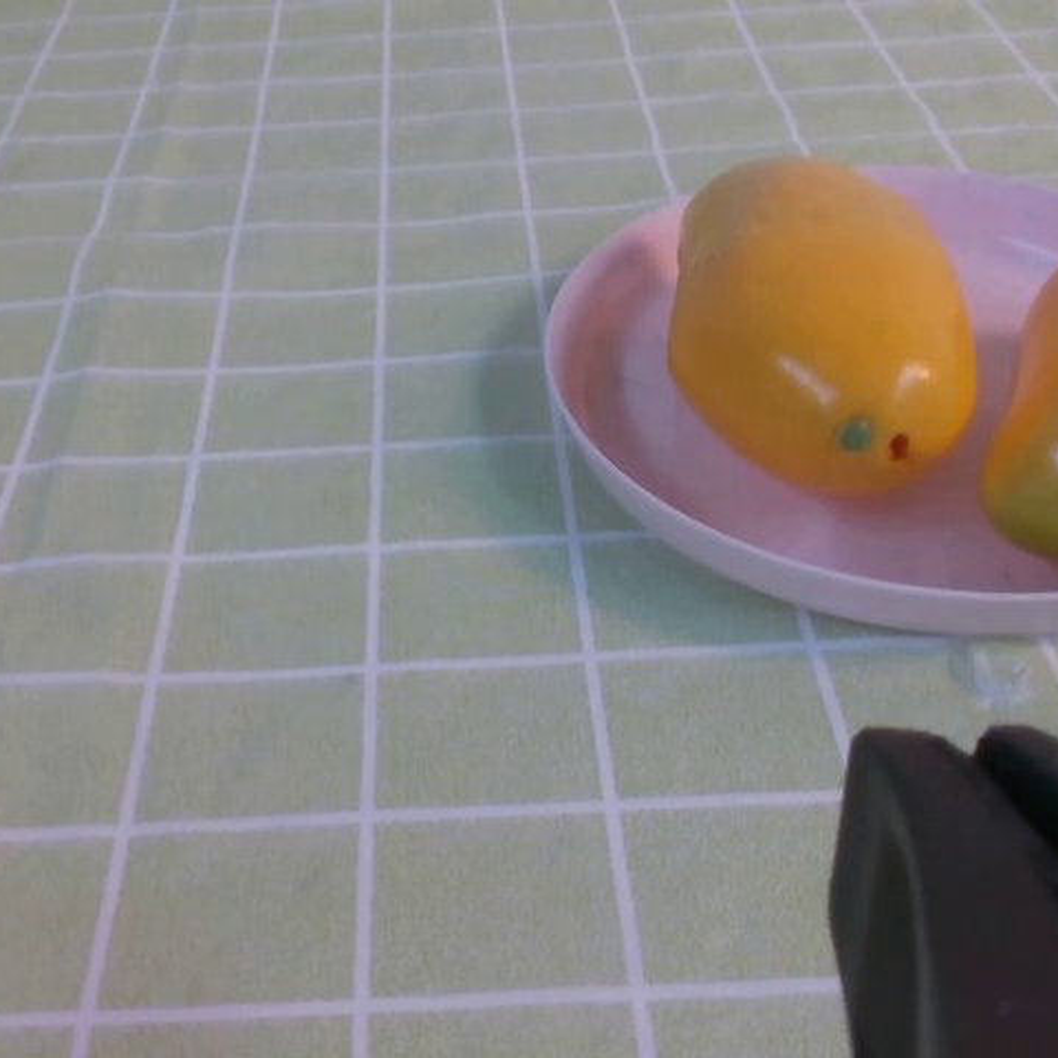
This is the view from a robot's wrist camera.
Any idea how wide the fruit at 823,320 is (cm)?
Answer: 6.7 centimeters.
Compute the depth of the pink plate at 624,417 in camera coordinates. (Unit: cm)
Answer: 35.5 centimeters.
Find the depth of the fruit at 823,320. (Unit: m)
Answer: 0.289 meters.
